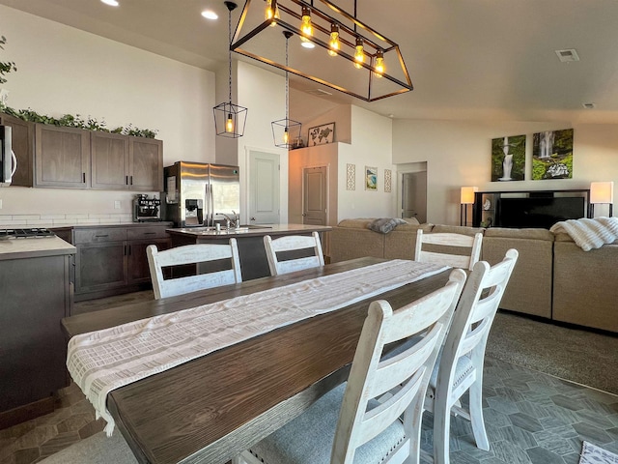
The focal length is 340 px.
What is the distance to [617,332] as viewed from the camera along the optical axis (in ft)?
9.79

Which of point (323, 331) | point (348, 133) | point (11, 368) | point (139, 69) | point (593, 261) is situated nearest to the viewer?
point (323, 331)

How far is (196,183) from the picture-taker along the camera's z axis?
5086 mm

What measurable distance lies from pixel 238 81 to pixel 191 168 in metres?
1.79

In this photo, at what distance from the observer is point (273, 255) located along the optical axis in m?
2.03

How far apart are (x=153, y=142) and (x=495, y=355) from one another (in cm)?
507

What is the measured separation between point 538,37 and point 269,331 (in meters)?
3.71

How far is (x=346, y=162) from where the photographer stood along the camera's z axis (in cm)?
758

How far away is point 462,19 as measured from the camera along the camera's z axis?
3.11 meters

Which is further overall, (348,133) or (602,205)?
(348,133)

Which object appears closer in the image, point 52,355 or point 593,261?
point 52,355

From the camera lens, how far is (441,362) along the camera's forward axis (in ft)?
4.39

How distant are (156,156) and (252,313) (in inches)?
181

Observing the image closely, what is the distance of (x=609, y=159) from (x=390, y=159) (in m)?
4.31

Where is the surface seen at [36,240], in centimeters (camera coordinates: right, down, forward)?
(-199, 6, 246)

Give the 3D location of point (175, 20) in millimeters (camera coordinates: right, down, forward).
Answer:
(-1710, -2698, 4312)

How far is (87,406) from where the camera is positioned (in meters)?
2.05

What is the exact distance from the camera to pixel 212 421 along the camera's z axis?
67 cm

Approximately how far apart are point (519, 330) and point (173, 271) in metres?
3.42

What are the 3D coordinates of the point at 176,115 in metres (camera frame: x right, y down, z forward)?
(-2.24, -1.96, 5.68)

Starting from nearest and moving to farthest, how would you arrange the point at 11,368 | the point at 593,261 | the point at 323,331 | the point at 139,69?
the point at 323,331, the point at 11,368, the point at 593,261, the point at 139,69

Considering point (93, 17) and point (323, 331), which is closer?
point (323, 331)

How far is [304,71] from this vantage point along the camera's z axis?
555 cm
